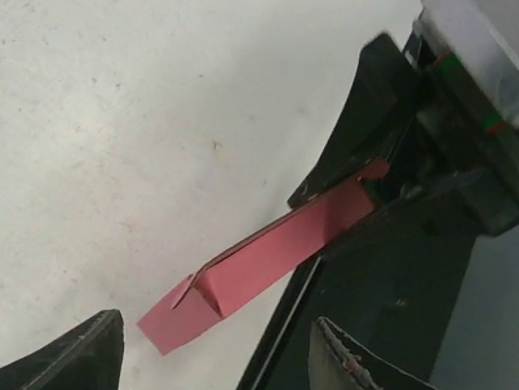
* **grip width for the pink card:** 24 millimeters
* **the pink card real-world length:** 167 millimeters
